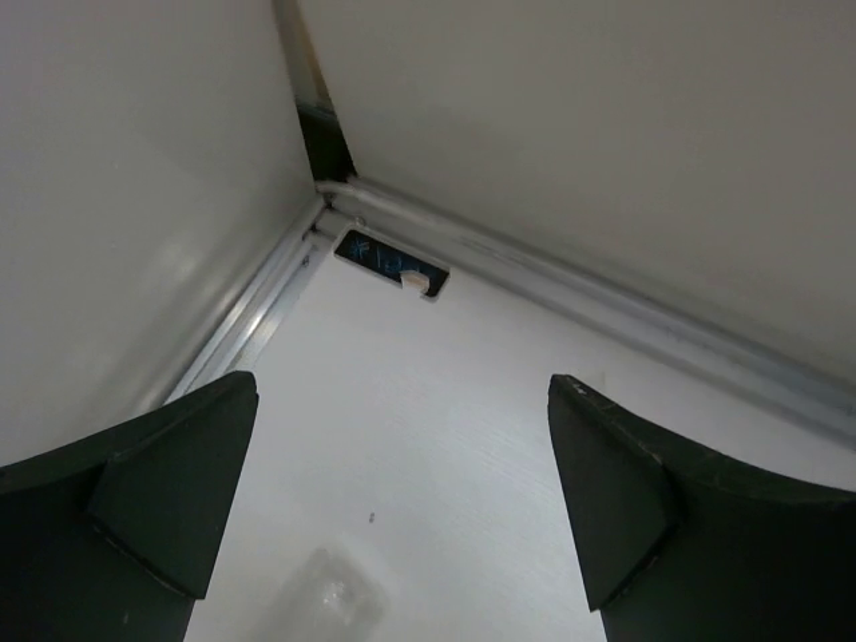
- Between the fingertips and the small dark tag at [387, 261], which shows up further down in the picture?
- the fingertips
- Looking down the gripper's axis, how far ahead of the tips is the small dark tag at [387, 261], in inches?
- 10.9 inches
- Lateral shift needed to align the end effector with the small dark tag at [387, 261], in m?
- 0.025 meters left
